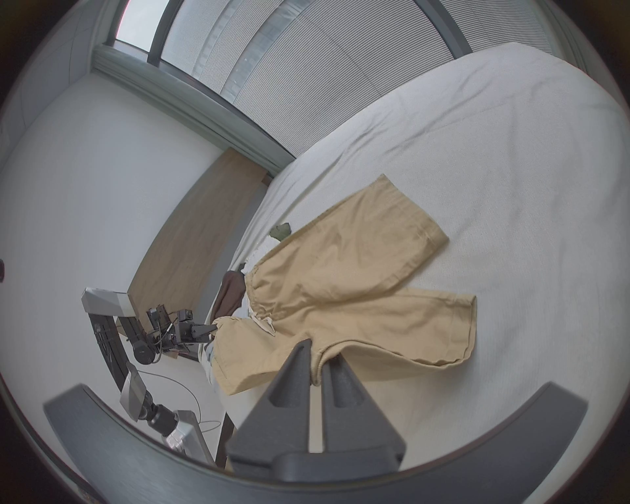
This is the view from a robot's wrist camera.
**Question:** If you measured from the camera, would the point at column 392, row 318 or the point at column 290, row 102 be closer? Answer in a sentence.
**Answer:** The closer one is the point at column 392, row 318.

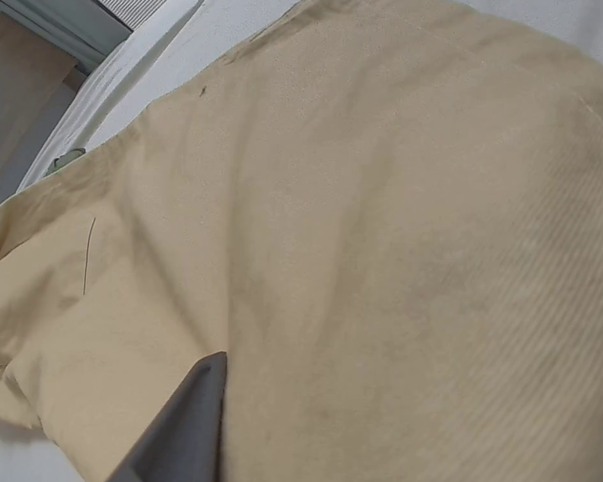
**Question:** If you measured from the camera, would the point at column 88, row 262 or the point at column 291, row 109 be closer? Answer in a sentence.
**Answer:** The closer one is the point at column 291, row 109.

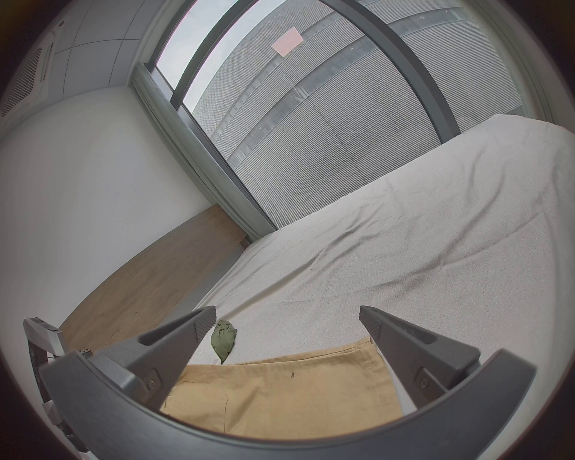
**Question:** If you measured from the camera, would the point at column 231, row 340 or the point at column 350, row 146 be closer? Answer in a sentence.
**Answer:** The closer one is the point at column 231, row 340.

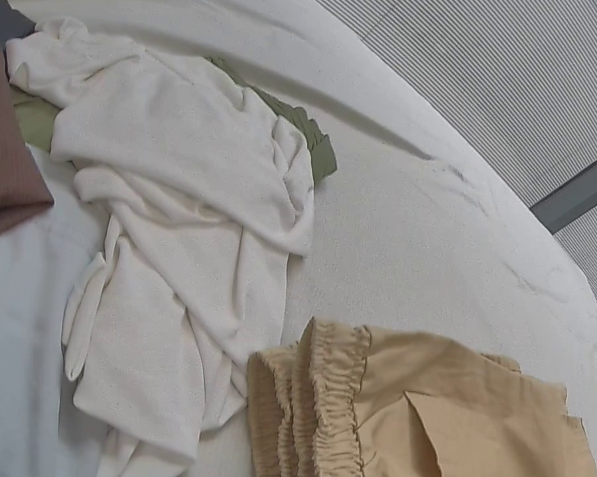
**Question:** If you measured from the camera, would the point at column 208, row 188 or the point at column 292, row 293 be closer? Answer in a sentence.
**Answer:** The closer one is the point at column 208, row 188.

